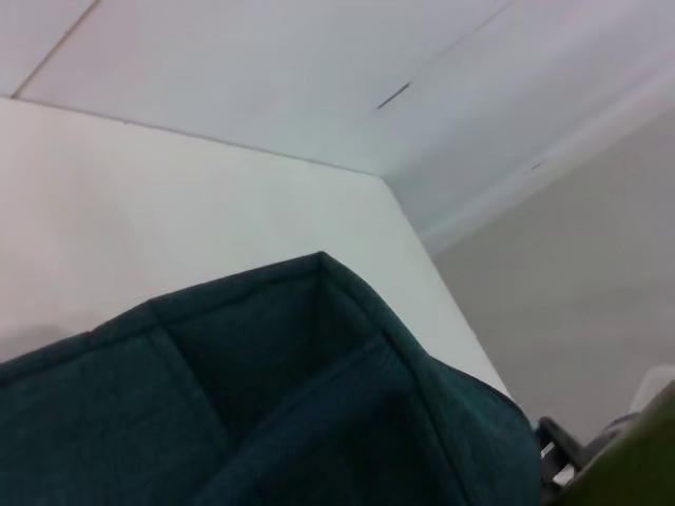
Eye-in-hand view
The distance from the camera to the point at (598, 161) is 151.4 cm.
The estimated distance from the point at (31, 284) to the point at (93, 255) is 5.4 cm.
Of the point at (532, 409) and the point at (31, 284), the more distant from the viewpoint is the point at (532, 409).
